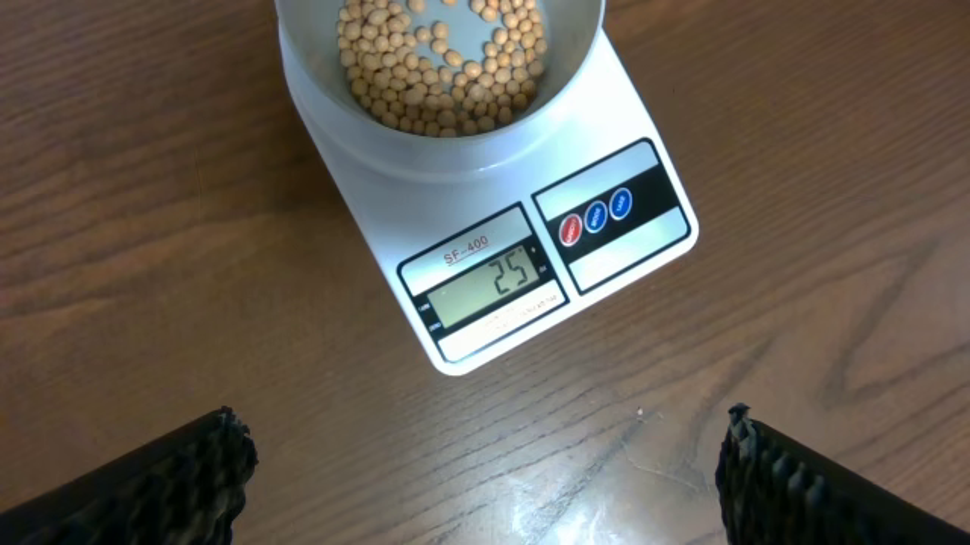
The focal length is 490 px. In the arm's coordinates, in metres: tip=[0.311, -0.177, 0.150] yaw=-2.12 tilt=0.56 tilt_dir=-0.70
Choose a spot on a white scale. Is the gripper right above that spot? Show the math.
White scale: pixel (506, 247)
Where the gripper would land: (458, 370)
Offset right in the picture ~ 0.022 m
Offset up in the picture ~ 0.059 m
Picture right, in the arm's axes = (cos(yaw), sin(yaw)) = (cos(-2.12), sin(-2.12)) = (-0.522, -0.853)
Picture up, in the arm's axes = (-sin(yaw), cos(yaw)) = (0.853, -0.522)
Move = offset right * picture right + offset up * picture up = 0.022 * (-0.522, -0.853) + 0.059 * (0.853, -0.522) = (0.039, -0.050) m
Target = tip + move = (0.311, -0.177) + (0.039, -0.050) = (0.350, -0.227) m
Distance to move = sqrt(0.039**2 + (-0.050)**2) = 0.063 m
Lined up (within 0.02 m)? 0.063 >= 0.02, so no
